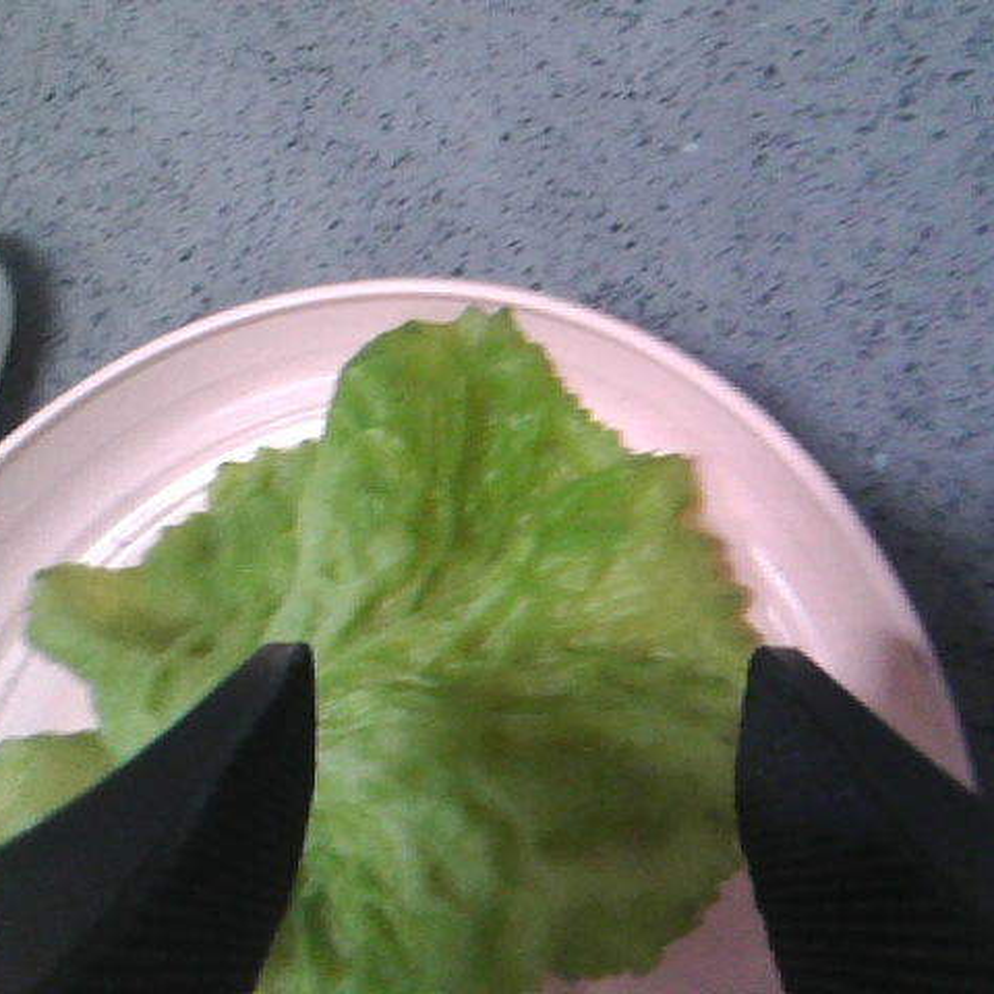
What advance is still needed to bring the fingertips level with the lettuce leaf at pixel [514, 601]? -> 4.9cm
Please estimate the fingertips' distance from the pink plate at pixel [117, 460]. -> 11.9cm
